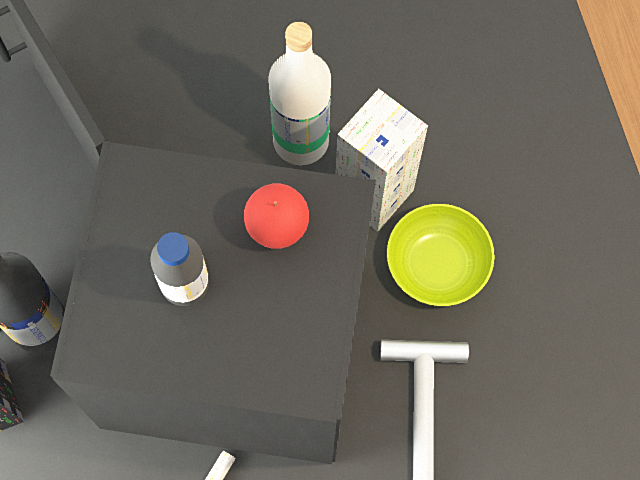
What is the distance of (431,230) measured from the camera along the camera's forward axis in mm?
1617

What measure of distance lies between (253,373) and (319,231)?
0.555ft

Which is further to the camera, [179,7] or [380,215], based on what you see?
[179,7]

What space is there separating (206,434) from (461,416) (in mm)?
327

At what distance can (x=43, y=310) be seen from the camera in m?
1.450

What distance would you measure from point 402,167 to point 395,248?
0.152m

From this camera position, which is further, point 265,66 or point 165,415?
point 265,66

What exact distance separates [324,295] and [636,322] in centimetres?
50.5

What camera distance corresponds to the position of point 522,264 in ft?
5.286

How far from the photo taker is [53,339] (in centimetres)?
154.3

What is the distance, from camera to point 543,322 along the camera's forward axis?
158.6 centimetres

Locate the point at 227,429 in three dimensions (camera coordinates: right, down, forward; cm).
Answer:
(-10.5, 21.5, 139.3)

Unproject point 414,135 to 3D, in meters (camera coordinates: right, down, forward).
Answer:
(0.111, -0.122, 1.435)

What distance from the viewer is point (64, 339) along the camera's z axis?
1273 millimetres

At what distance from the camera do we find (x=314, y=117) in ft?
4.975

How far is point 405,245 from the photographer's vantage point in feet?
5.271

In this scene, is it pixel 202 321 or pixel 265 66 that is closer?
pixel 202 321
